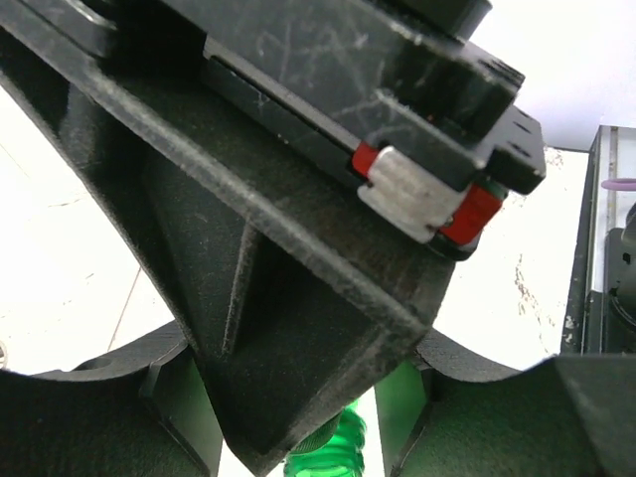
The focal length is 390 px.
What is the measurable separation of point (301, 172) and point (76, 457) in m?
0.05

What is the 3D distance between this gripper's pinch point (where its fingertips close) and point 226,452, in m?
0.24

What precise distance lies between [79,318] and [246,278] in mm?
463

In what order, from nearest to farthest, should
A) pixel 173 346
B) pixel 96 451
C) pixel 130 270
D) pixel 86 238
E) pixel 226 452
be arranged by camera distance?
pixel 96 451 → pixel 173 346 → pixel 226 452 → pixel 130 270 → pixel 86 238

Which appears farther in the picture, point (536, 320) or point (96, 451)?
point (536, 320)

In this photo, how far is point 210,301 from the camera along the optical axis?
0.08m

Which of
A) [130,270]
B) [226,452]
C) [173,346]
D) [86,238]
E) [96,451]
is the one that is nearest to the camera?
[96,451]

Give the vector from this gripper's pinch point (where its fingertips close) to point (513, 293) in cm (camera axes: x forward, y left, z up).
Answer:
(23.3, -19.6, -3.1)

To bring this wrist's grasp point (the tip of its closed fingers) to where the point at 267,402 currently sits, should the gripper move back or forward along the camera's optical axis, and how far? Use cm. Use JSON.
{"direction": "back", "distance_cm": 6.7}

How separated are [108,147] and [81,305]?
46.1 cm

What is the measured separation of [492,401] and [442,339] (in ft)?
0.15

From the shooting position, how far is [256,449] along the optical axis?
0.304 ft

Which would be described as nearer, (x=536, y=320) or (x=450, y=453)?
(x=450, y=453)

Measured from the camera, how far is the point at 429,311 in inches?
1.84

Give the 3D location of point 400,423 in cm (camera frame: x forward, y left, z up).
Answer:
(9.7, -2.0, -4.5)

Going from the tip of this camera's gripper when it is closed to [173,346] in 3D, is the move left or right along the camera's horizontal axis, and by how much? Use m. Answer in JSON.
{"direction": "left", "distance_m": 0.027}

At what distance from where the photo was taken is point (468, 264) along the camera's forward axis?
1.358 feet

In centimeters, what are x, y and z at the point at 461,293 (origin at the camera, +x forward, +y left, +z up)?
(39.0, -14.1, -5.0)

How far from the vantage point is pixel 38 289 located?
478mm

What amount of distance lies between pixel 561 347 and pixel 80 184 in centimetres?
66.0

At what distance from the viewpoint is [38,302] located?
463 millimetres

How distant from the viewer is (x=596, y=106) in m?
0.52

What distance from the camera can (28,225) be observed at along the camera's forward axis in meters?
0.58

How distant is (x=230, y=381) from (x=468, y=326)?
325mm

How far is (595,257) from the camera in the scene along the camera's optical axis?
0.40 meters

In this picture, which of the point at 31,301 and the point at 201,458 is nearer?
the point at 201,458

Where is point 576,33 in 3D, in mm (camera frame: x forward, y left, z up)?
(472, -313, 257)
